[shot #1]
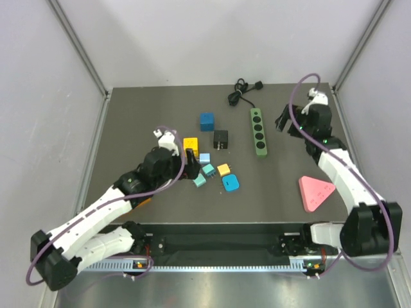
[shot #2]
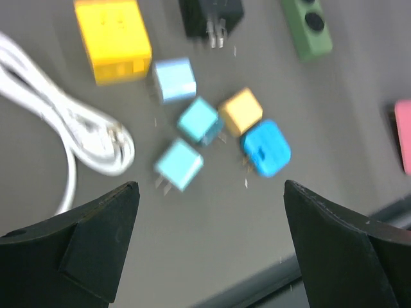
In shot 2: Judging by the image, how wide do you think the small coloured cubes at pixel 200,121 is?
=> About 47 millimetres, judging by the image.
